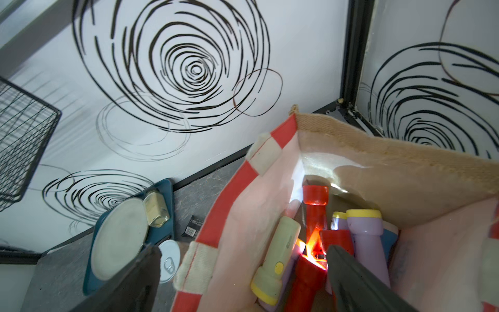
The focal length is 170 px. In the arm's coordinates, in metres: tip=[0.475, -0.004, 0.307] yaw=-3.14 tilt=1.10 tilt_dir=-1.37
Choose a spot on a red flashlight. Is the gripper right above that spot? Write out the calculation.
Red flashlight: at (309, 271)
Where the gripper would land: (298, 274)
Offset right in the picture: about 0.019 m
Offset up in the picture: about 0.003 m
Picture right, in the arm's axes = (cos(yaw), sin(yaw)) = (cos(-3.14), sin(-3.14)) = (-1.000, -0.002)
Picture up, in the arm's axes = (-sin(yaw), cos(yaw)) = (0.002, -1.000)
Move = offset right * picture right + offset up * picture up = 0.019 * (-1.000, -0.002) + 0.003 * (0.002, -1.000) = (-0.019, -0.003) m
Target = tip + move = (0.475, -0.004) + (-0.019, -0.003) = (0.456, -0.007) m
Distance to move = sqrt((-0.019)^2 + (-0.003)^2) = 0.019 m
Lined up (within 0.02 m)? 0.019 < 0.02, so yes
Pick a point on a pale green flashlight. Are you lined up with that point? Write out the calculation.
Pale green flashlight: at (266, 283)
Where the gripper would land: (298, 274)
Offset right in the picture: about -0.046 m
Offset up in the picture: about -0.012 m
Picture right, in the arm's axes = (cos(yaw), sin(yaw)) = (cos(-3.14), sin(-3.14)) = (-1.000, -0.002)
Picture up, in the arm's axes = (-sin(yaw), cos(yaw)) = (0.002, -1.000)
Move = offset right * picture right + offset up * picture up = -0.046 * (-1.000, -0.002) + (-0.012) * (0.002, -1.000) = (0.046, 0.012) m
Target = tip + move = (0.475, -0.004) + (0.046, 0.012) = (0.521, 0.008) m
Distance to move = sqrt(0.046^2 + 0.012^2) = 0.048 m
Lined up (within 0.02 m)? 0.048 >= 0.02, so no
